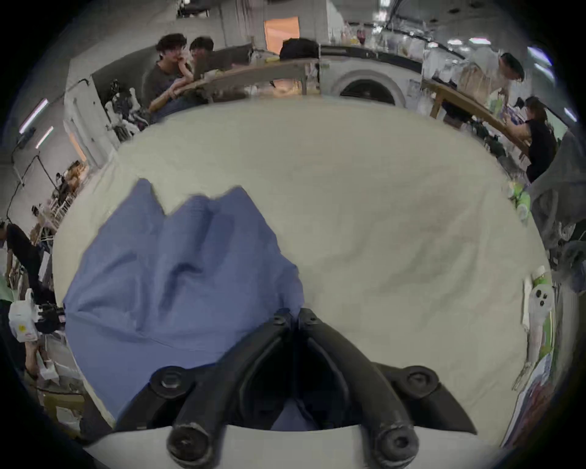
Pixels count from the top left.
**which of the shirt near 174,285 and the surface at 268,186 does the camera see from farther away**
The surface at 268,186

**which of the surface at 348,117 and the surface at 269,149 does the camera see from farther away**
The surface at 348,117

**which of the surface at 440,177 and the surface at 359,115 does the camera see from farther away**
The surface at 359,115

**which of the surface at 377,96 and the surface at 203,188 does the camera see from farther away**
The surface at 377,96

